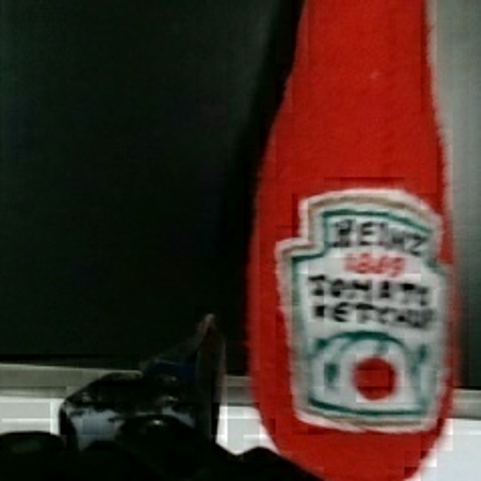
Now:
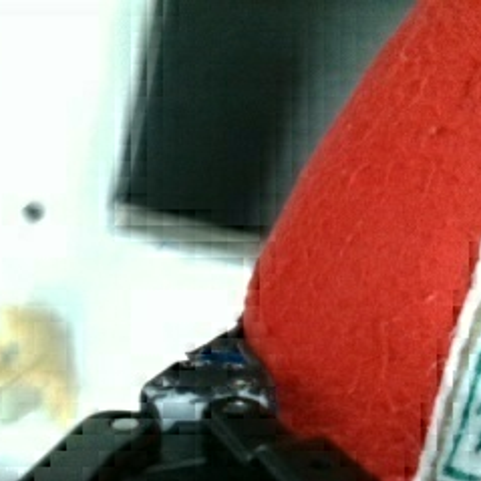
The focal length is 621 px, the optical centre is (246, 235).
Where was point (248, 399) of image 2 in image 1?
on the gripper
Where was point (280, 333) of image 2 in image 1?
moved
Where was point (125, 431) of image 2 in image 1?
on the gripper
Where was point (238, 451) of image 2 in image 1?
on the gripper
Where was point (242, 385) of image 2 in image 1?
on the gripper
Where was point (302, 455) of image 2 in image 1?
on the gripper
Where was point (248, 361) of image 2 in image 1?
on the gripper
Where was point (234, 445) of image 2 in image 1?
on the gripper
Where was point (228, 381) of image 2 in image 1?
on the gripper
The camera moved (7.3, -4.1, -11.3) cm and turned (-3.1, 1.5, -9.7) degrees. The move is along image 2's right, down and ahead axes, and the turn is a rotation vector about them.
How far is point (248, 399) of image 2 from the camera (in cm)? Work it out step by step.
Match in image 1: it moves with the camera, so can't triangulate
Depth by eye ~ 11.3 cm
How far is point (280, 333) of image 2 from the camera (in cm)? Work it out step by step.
Match in image 1: it moved, so can't triangulate
Depth by eye ~ 13.3 cm
